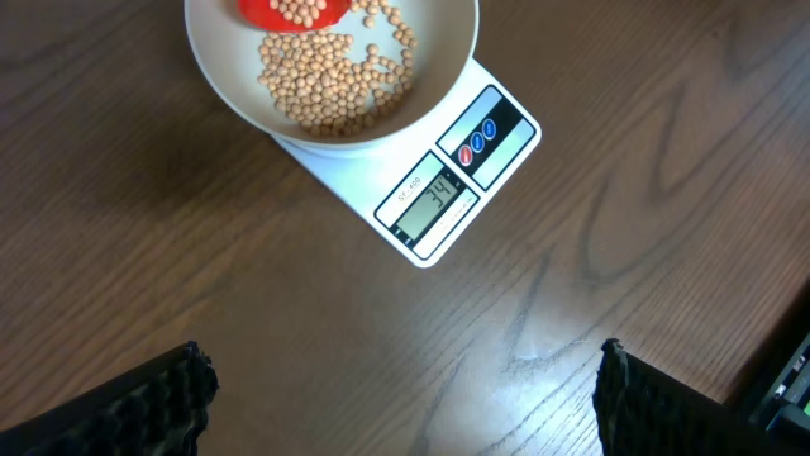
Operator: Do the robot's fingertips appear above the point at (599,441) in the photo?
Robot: Yes.
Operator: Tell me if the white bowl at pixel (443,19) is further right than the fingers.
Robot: Yes.
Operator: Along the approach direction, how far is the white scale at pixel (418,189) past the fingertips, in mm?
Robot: 226 mm.
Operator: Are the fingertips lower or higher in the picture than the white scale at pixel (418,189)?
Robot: Lower.
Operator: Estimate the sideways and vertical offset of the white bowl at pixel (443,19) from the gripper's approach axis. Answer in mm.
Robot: Right 25 mm, then up 77 mm.
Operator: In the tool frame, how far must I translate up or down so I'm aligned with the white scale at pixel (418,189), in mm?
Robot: Down 40 mm.
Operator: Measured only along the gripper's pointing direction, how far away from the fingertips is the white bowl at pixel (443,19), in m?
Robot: 0.240 m.
